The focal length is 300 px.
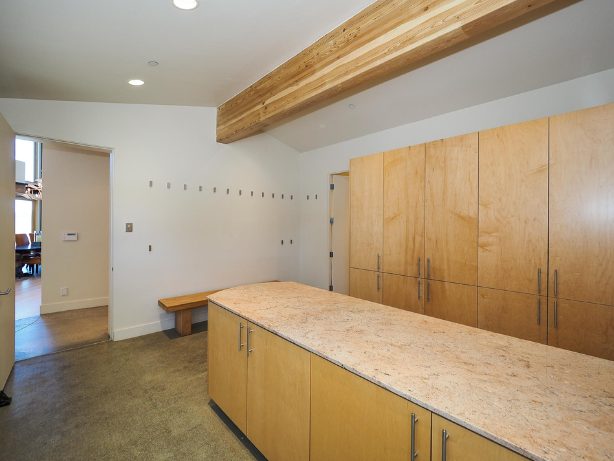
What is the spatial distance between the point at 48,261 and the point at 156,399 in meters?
3.58

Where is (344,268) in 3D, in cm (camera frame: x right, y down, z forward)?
(62, 62, 489)

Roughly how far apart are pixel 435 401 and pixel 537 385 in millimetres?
396

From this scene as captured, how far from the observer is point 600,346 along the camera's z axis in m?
2.02

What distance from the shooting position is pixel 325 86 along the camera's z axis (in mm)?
2375

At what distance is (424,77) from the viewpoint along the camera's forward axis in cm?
292

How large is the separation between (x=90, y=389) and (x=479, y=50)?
14.4ft

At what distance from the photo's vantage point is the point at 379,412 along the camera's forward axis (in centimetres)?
110

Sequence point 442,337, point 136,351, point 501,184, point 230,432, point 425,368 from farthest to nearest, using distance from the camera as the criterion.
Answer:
point 136,351 > point 501,184 > point 230,432 > point 442,337 > point 425,368

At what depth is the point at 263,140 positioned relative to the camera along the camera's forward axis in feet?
16.4

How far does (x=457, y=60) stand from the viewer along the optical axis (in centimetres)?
260

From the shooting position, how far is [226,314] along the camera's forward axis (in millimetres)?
2030

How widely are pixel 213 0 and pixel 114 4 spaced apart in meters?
0.60

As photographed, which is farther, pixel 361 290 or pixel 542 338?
pixel 361 290

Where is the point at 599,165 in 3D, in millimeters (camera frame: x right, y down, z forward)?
(2023, -450, 2016)

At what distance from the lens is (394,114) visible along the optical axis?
369cm

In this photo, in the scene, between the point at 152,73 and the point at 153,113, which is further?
the point at 153,113

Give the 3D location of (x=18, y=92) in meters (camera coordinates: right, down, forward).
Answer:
(-2.81, -1.34, 2.92)

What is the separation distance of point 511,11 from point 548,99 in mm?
1730

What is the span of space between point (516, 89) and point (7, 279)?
487 centimetres

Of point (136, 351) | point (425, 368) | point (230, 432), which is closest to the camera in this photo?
point (425, 368)

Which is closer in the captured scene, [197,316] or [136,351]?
[136,351]

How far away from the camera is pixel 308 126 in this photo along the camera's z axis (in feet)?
14.9
